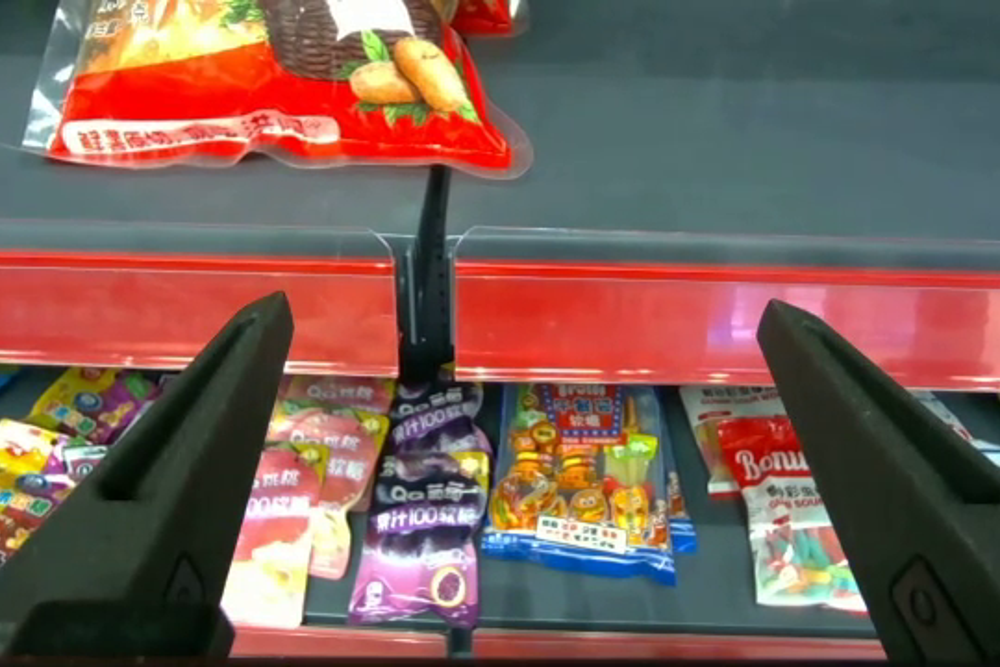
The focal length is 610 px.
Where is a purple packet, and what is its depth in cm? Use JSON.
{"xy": [417, 567], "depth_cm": 55.3}
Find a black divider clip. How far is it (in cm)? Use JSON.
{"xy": [960, 549], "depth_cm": 7.4}
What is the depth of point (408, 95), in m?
0.23
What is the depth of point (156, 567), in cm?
7.3
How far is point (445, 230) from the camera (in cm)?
21.9
